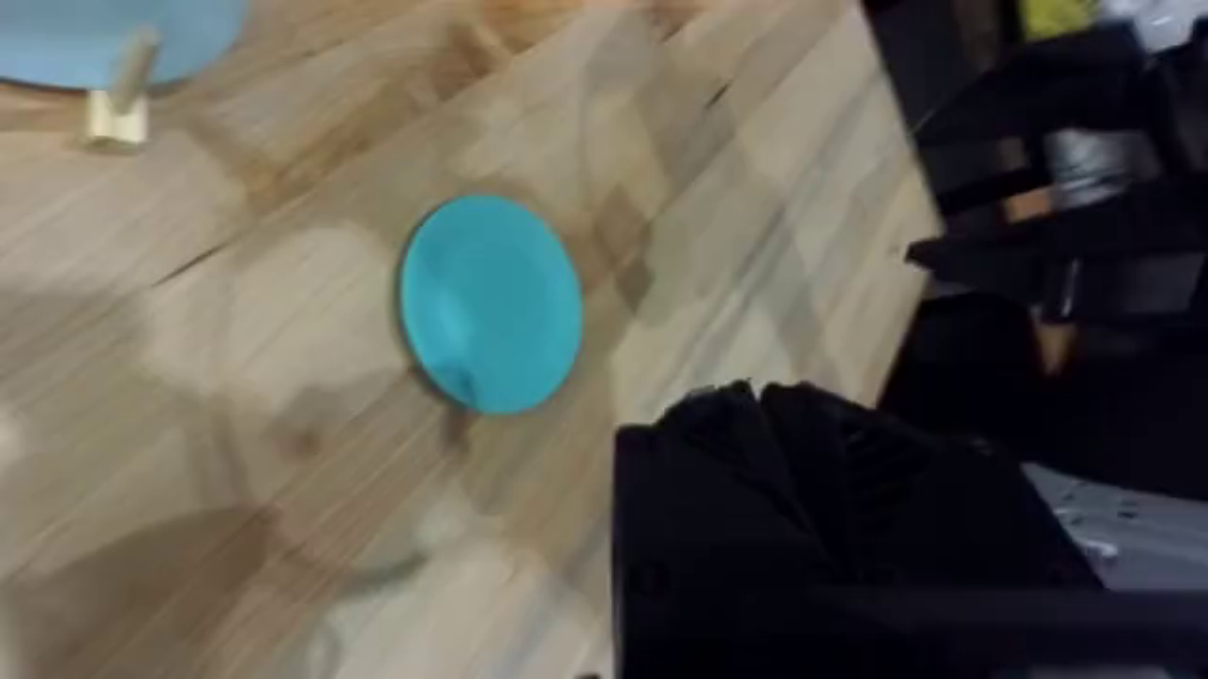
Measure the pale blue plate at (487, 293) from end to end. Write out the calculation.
Real span: about 11.4 cm
Endpoints: (491, 197), (491, 412)
Span in the image = 412 - 197 = 215 px
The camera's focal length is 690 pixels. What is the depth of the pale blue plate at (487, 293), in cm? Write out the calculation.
Distance = focal length * real span / span in the image = 690 * 11.4 / 215 = 36.6 cm
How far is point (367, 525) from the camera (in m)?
0.307
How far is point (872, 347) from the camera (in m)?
0.693
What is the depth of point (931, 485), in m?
0.150
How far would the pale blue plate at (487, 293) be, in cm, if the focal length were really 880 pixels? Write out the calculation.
Distance = focal length * real span / span in the image = 880 * 11.4 / 215 = 46.7 cm
